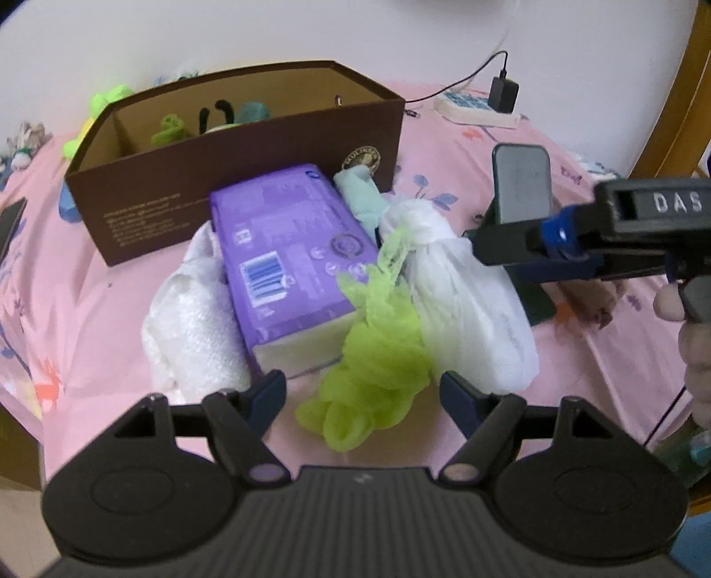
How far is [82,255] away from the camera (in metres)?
0.279

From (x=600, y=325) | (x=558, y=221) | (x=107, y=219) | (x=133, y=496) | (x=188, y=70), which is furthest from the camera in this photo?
(x=188, y=70)

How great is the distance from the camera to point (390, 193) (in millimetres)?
358

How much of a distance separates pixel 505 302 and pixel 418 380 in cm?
6.4

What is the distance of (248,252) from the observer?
0.201 m

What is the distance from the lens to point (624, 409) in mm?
216

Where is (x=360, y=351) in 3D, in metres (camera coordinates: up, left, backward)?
(-0.029, 0.003, -0.170)

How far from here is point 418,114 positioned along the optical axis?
526mm

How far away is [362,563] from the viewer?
0.038m

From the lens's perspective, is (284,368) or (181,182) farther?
(181,182)

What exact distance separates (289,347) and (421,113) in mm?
529

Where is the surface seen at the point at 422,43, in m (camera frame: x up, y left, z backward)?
(0.563, -0.126, -0.576)

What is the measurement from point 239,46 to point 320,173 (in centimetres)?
49.2

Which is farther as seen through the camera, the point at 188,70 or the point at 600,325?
the point at 188,70

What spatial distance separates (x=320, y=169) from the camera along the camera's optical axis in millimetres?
287

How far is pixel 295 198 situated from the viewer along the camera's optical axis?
0.772 feet

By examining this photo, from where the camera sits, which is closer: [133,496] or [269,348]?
[133,496]

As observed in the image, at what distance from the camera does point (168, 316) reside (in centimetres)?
17.0

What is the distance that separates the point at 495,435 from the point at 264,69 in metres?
0.467

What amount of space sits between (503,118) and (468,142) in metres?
0.152

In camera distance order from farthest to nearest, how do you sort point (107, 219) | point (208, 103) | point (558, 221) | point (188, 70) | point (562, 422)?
point (188, 70) > point (208, 103) > point (107, 219) > point (558, 221) > point (562, 422)

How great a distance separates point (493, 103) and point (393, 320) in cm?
57.4

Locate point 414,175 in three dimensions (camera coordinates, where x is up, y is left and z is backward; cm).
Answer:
(14.9, -6.0, -39.1)
